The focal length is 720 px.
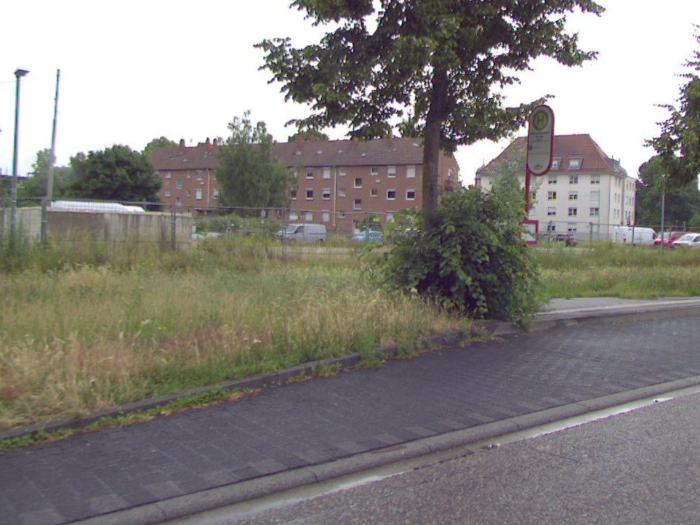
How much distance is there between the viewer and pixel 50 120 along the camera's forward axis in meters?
37.6

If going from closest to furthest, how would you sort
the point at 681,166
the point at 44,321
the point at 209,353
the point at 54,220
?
the point at 209,353
the point at 44,321
the point at 681,166
the point at 54,220

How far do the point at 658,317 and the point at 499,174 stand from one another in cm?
1891

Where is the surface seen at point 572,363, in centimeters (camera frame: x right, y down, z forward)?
(256, 111, 825)

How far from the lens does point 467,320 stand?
954 cm

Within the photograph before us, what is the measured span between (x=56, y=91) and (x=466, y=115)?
31.8 m

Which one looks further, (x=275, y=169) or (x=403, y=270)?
(x=275, y=169)

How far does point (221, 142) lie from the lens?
251 ft

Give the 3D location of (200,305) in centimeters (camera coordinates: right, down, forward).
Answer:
(-192, 52, 941)

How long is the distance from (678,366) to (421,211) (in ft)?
14.1

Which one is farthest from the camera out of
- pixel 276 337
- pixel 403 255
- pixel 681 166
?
pixel 681 166

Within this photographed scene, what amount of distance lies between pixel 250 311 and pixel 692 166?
15347 millimetres

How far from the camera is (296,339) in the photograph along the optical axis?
7884mm

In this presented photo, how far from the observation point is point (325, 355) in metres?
7.61

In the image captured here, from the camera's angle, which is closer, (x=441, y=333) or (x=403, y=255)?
(x=441, y=333)

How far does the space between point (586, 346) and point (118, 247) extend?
13.3 meters

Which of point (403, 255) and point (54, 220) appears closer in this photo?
point (403, 255)

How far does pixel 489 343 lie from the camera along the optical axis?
926 cm

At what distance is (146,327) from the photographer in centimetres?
795

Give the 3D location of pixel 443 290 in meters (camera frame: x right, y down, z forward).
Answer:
(1.40, 0.40, 10.79)

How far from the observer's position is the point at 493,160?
31128mm

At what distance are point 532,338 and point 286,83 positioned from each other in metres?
4.78

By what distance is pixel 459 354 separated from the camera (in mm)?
8385
